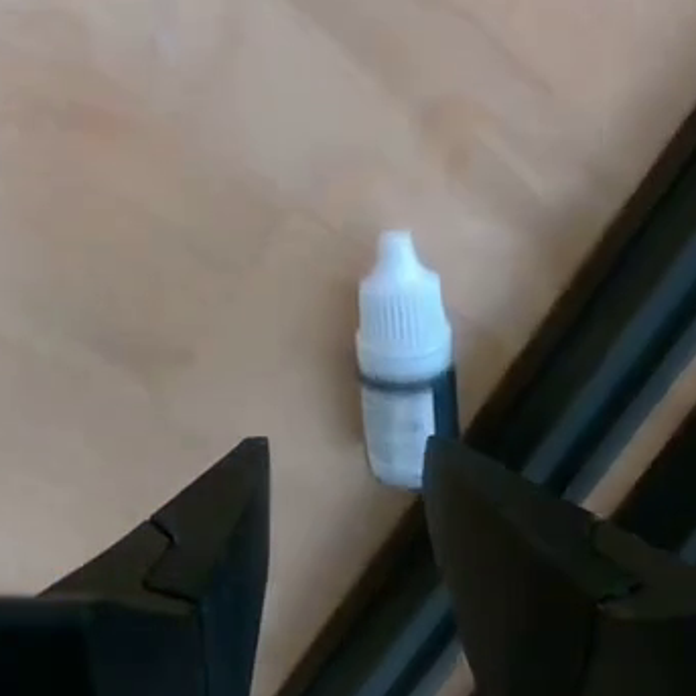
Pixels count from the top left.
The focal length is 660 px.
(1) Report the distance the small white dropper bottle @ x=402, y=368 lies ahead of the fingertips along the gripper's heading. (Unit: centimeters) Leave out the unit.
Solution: 2
